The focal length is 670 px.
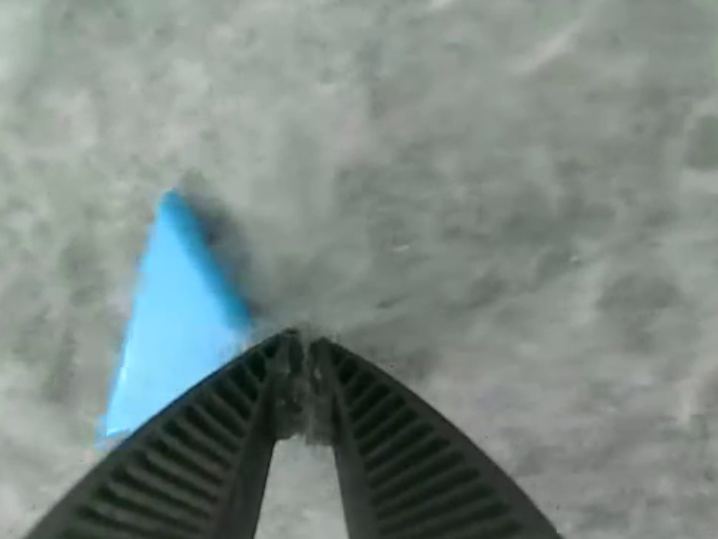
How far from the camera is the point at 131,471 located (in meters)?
0.091

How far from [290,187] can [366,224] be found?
0.048 feet

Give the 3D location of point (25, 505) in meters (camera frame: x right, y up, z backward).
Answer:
(-0.065, -0.046, -0.133)

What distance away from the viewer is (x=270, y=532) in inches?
5.26

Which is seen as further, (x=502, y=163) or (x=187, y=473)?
(x=502, y=163)

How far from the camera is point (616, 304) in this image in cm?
11.9

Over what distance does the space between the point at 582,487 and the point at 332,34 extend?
95mm

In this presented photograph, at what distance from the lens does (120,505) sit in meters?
0.087

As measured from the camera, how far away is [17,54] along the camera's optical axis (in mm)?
108

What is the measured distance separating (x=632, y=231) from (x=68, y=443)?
0.111 m

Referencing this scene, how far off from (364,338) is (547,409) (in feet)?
0.120

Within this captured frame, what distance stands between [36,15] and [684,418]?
13.3 cm

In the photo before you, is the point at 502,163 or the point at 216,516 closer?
the point at 216,516

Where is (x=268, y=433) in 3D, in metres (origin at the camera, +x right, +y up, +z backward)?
(-0.015, -0.027, -0.113)

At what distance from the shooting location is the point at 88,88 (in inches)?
4.33

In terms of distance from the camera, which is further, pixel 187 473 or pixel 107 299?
pixel 107 299

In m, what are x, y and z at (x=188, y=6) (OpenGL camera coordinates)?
(-0.027, 0.042, -0.106)

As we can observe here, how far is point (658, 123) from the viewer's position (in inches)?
4.34

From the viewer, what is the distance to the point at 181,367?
4.67 inches

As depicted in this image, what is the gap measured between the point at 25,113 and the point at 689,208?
0.113m

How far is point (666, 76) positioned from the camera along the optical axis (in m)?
0.108
